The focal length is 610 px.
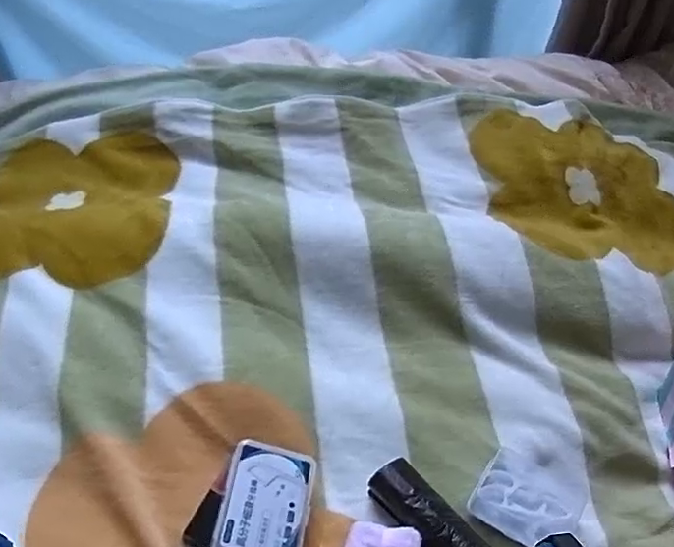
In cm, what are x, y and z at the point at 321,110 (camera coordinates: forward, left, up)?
(69.9, 1.5, 19.3)

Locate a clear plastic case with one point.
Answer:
(527, 498)

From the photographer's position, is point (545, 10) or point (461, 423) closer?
point (461, 423)

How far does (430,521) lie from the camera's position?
1.252 ft

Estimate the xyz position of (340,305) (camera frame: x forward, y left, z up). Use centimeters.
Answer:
(53.6, -0.3, -2.8)

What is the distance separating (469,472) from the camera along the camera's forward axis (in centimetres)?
42.8

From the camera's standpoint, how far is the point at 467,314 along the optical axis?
52.4 cm

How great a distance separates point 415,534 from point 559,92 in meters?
0.647

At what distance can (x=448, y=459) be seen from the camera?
17.22 inches

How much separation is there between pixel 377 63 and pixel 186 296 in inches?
16.83

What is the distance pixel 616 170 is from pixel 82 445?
0.619m

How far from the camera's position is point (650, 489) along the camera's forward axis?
0.427 metres

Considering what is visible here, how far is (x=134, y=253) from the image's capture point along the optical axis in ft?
1.798

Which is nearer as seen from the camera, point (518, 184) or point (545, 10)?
point (518, 184)

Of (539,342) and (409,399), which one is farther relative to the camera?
(539,342)

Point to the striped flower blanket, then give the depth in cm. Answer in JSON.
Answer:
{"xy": [97, 314], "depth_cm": 50.6}

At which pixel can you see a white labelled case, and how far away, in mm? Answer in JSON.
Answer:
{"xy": [266, 508], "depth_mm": 376}

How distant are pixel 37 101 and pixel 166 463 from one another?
575mm

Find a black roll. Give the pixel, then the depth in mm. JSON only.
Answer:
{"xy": [446, 542], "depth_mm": 373}

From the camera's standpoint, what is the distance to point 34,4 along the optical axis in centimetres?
92.6

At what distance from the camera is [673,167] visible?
2.149ft
